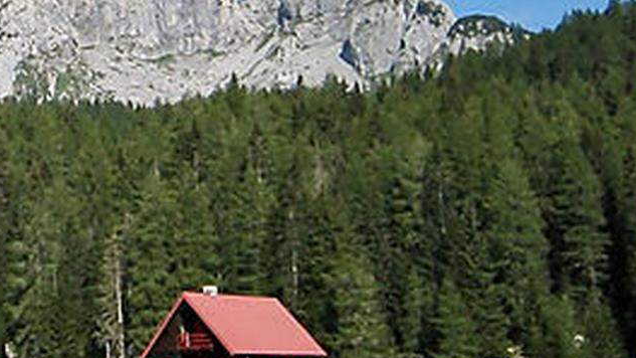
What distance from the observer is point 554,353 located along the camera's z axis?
80.3 m

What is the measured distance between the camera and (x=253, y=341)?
75.5m

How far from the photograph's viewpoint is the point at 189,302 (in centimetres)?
7577

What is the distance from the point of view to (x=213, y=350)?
246 ft

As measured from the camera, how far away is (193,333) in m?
76.5

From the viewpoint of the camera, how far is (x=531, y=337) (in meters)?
81.6

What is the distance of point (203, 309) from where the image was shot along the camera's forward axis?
2980 inches

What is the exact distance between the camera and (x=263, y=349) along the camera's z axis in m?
75.2

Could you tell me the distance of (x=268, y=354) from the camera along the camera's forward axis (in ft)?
247
